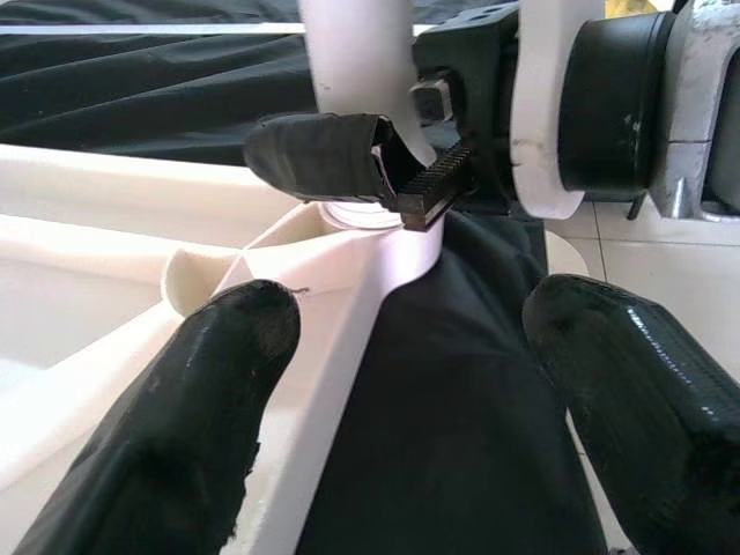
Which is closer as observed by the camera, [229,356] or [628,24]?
[229,356]

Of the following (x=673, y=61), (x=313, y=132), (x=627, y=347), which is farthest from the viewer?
(x=313, y=132)

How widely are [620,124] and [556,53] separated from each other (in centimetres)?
2.2

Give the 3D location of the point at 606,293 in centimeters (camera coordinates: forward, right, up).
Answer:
(7.9, 3.9, -0.3)

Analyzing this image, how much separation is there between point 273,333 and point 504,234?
0.209 metres

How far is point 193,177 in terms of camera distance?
25.4cm

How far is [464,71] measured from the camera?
122 millimetres

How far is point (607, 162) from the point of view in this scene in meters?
0.112

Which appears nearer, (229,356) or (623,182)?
(229,356)

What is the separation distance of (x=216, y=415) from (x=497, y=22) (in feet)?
0.353

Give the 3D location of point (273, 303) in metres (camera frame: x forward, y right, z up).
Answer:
(0.090, -0.019, -0.005)

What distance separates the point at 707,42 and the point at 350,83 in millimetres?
96

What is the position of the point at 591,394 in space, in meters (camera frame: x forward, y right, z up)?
(0.076, 0.035, -0.019)

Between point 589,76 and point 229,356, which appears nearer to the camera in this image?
point 229,356

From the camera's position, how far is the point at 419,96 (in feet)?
0.409

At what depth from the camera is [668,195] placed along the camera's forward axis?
0.108 meters

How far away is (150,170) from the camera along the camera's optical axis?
0.853 ft

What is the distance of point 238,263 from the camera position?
0.663 feet

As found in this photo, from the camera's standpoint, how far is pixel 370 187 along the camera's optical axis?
0.435 feet

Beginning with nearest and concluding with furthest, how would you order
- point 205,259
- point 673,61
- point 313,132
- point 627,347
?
point 627,347 → point 673,61 → point 313,132 → point 205,259

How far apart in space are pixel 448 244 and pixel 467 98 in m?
0.153

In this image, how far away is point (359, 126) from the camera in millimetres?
128

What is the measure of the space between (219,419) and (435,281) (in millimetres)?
199
